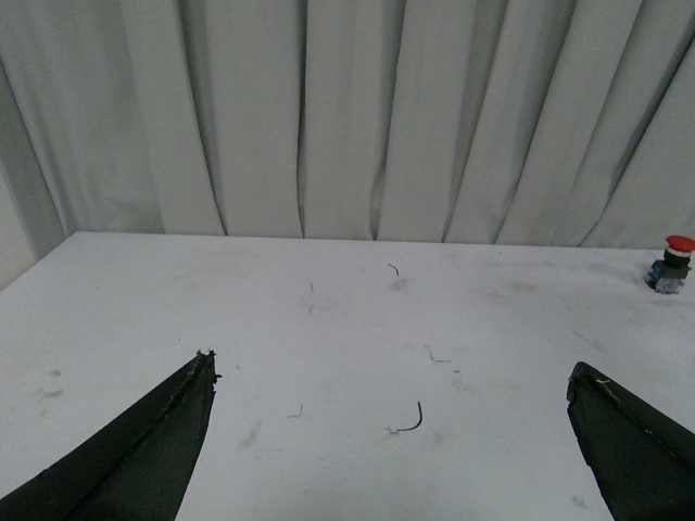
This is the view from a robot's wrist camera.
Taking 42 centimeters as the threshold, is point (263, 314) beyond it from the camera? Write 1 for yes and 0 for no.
1
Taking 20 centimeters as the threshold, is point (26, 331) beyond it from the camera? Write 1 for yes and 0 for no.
1
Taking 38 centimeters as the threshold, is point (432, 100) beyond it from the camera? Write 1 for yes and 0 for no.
1
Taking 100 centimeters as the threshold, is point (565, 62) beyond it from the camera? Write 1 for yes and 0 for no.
0
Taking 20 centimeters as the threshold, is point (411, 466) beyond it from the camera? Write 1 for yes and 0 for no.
1
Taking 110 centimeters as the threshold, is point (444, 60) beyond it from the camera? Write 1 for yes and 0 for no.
0
